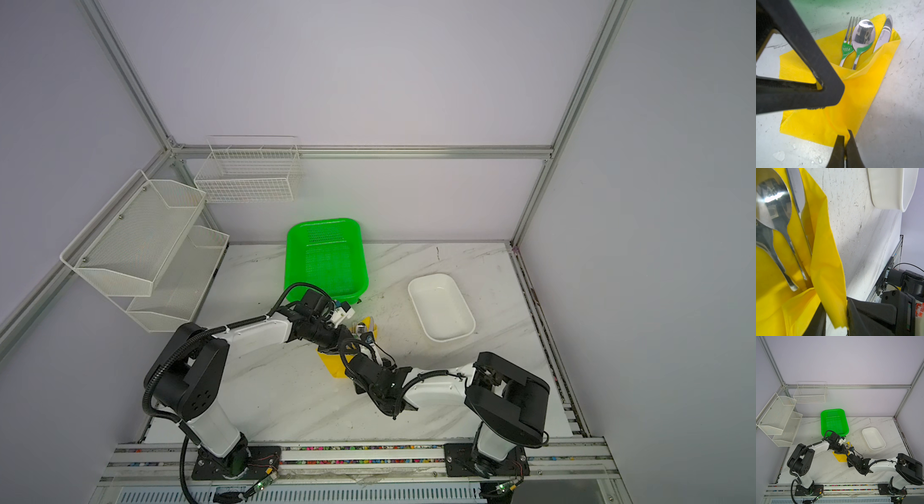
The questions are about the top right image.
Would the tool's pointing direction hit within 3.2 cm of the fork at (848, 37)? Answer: no
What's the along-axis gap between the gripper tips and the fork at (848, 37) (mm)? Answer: about 109 mm
